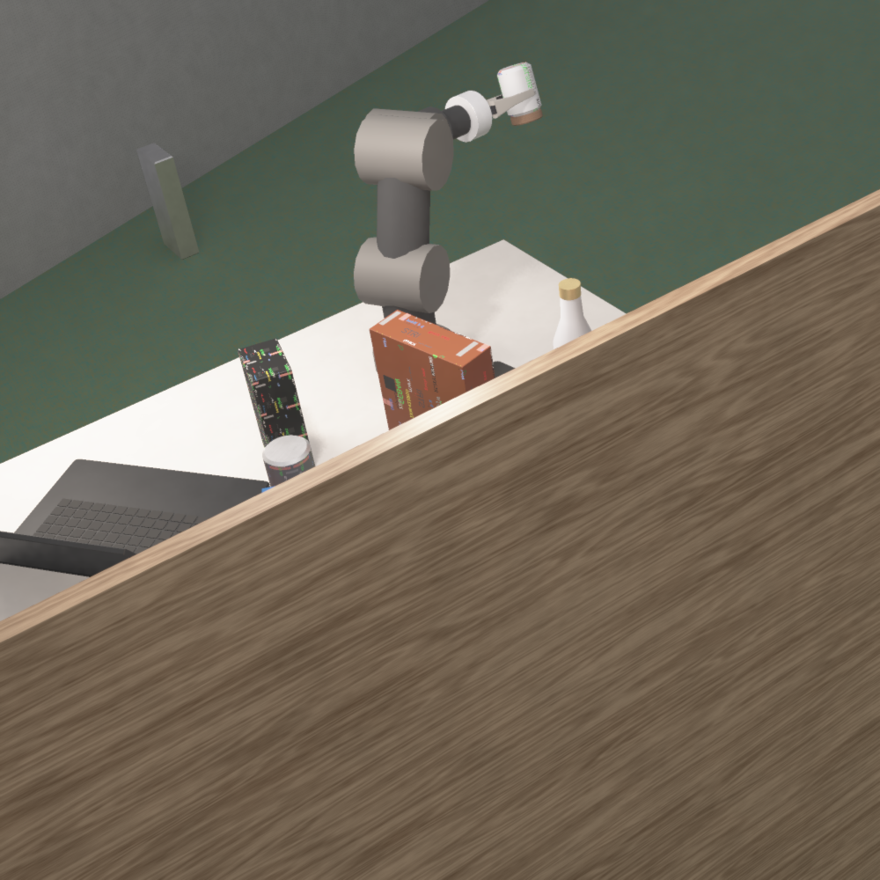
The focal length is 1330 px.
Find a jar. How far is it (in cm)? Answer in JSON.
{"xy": [517, 84], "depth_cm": 227.6}
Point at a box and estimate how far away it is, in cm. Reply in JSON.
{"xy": [272, 391], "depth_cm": 185.1}
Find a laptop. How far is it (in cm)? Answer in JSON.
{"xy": [116, 515], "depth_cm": 189.8}
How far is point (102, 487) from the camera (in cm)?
195.7
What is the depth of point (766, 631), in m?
1.404
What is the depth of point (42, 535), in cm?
188.4
